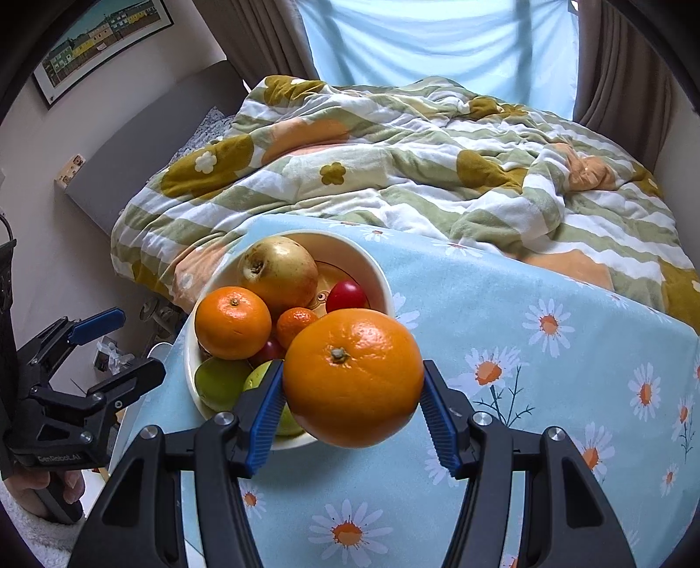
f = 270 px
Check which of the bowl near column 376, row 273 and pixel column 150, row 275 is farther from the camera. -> Pixel column 150, row 275.
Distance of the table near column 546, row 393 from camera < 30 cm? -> Yep.
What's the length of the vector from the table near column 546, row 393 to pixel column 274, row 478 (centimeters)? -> Approx. 23.4 cm.
